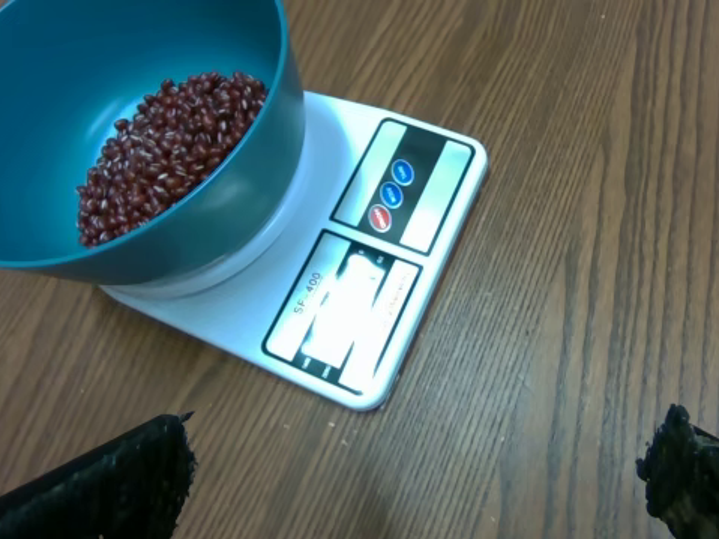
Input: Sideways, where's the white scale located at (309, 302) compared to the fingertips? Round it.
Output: The TCP must translate sideways to align with the white scale, by 6 cm left.
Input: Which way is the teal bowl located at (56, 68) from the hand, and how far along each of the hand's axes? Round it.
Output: Using the gripper's own axes, the move from the fingertips to the teal bowl is 19 cm left, 6 cm up and 20 cm forward.
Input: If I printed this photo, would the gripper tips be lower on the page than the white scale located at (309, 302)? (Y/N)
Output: Y.
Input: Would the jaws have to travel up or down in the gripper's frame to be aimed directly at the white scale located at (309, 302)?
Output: In the gripper's frame, pointing straight at the white scale located at (309, 302) requires the gripper to move down.
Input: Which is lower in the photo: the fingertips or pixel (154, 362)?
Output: The fingertips are lower in the photo.
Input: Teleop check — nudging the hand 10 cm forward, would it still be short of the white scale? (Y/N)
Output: Y.
